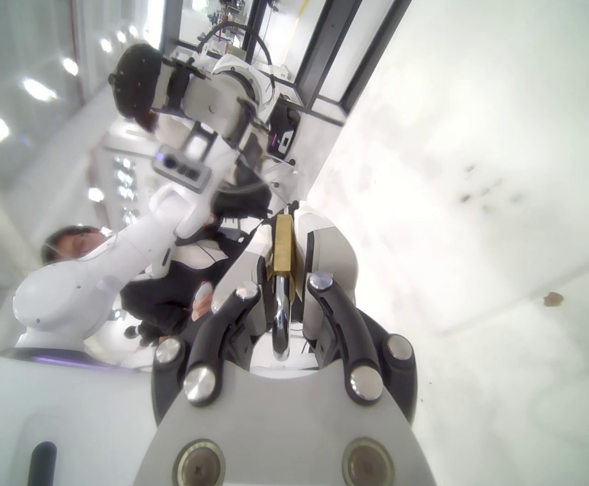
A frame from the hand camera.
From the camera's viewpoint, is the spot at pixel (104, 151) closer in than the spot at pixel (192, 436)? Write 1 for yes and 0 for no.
0
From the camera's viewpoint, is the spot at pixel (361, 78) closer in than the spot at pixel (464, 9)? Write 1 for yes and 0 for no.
0
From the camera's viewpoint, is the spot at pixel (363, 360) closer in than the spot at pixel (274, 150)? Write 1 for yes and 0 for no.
1
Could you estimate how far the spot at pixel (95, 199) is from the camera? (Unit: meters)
4.00
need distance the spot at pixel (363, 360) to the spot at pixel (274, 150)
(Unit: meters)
2.33
